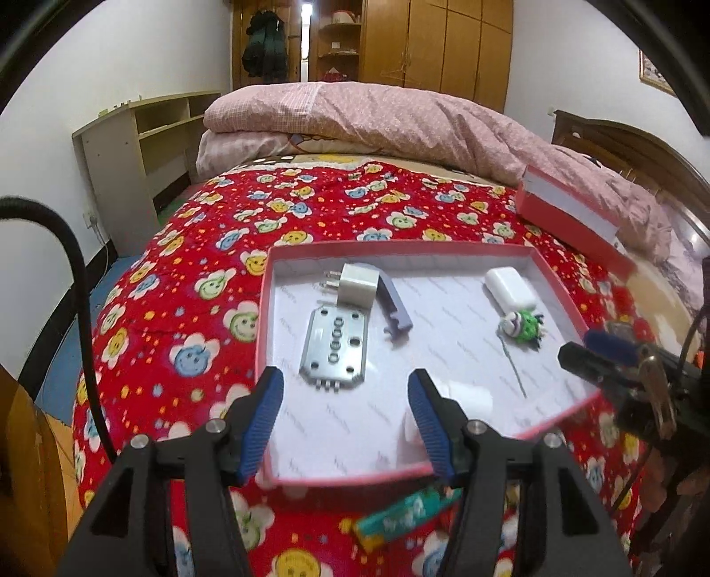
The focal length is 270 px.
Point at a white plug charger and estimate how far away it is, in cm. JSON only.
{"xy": [357, 286], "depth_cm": 20.1}
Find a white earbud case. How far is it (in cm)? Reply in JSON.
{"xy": [508, 286], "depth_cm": 21.8}
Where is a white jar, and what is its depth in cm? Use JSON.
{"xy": [468, 397], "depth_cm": 13.2}
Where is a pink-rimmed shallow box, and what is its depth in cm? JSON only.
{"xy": [400, 250], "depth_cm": 23.2}
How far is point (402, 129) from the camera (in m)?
0.59
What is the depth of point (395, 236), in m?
0.29
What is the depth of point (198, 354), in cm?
17.9
